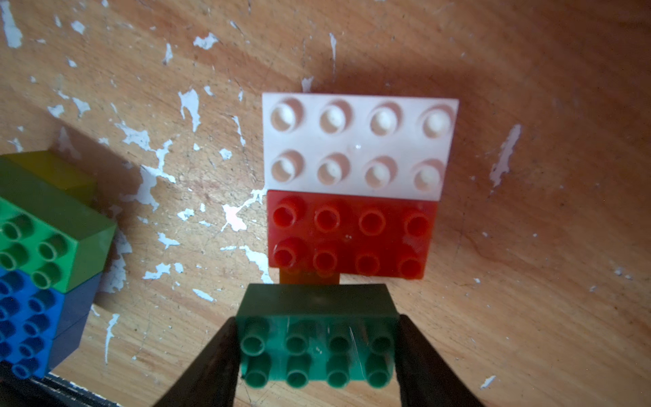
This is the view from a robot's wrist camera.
Q: Measured from the camera, is the white studded plastic brick at (365,146) farther or closer than the lime brick at (48,170)?
A: closer
Q: Tell me if the lime brick at (48,170) is on the right or left side of the gripper as shown in the photo.
A: left
Q: Given the dark green lego brick at (313,332) and the red studded plastic brick at (331,233), which one is closer to the end-effector's fingertips?
A: the dark green lego brick
Q: gripper right or left of the white studded plastic brick at (365,146)?
A: left
Q: To reach the red studded plastic brick at (331,233) in this image, which way should the lime brick at (48,170) go vertically?
A: down
Q: Going by the picture alone, is the white studded plastic brick at (365,146) up or down from the dark green lego brick at (313,332)? One word.
A: up
